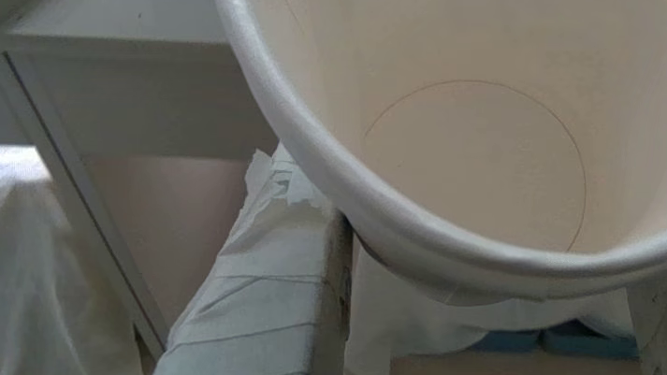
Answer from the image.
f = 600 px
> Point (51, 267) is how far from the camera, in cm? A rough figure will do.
Close to 72 centimetres.
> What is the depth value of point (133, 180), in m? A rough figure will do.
0.55 metres, roughly.
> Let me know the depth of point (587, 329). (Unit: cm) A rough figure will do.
Maybe 70 centimetres.
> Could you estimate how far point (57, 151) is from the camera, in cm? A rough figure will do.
Maybe 47 centimetres.
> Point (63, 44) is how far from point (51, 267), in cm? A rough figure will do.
About 41 centimetres, straight-line.
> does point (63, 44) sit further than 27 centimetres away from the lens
Yes
